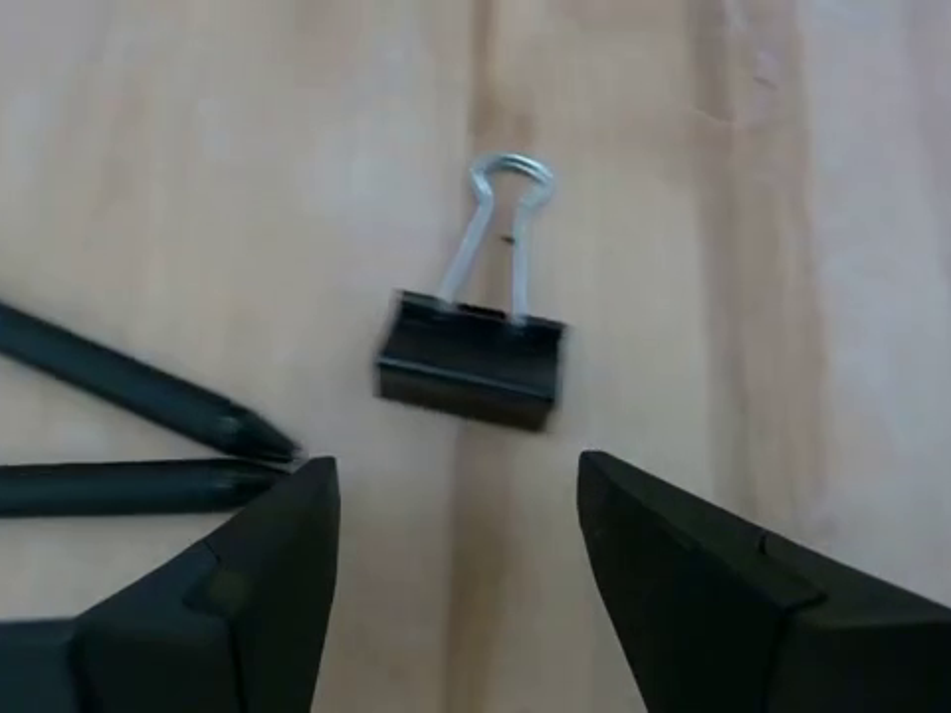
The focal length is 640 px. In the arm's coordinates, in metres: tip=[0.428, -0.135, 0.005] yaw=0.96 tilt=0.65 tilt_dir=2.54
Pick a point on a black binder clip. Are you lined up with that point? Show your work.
Black binder clip: at (472, 367)
Where the gripper would land, going straight down: (449, 480)
Offset right in the image ≈ 0.004 m
Offset up in the image ≈ 0.019 m
Image right, in the arm's axes = (cos(yaw), sin(yaw)) = (cos(0.96), sin(0.96)) = (0.574, 0.819)
Image up, in the arm's axes = (-sin(yaw), cos(yaw)) = (-0.819, 0.574)
Move = offset right * image right + offset up * image up = 0.004 * (0.574, 0.819) + 0.019 * (-0.819, 0.574) = (-0.013, 0.014) m
Goal = tip + move = (0.428, -0.135) + (-0.013, 0.014) = (0.415, -0.121) m
Distance to move = sqrt((-0.013)^2 + 0.014^2) = 0.019 m
Lined up (within 0.02 m)? 0.019 < 0.02, so yes
